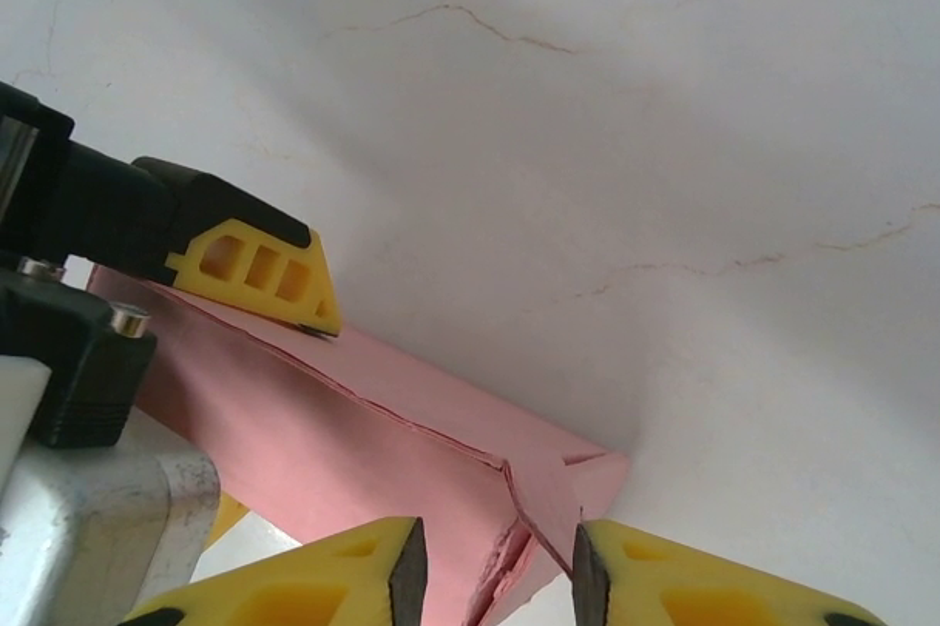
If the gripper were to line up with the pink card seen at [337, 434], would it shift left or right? left
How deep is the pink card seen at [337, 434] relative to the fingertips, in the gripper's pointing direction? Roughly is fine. 0.04 m
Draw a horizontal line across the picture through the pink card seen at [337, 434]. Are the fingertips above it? no
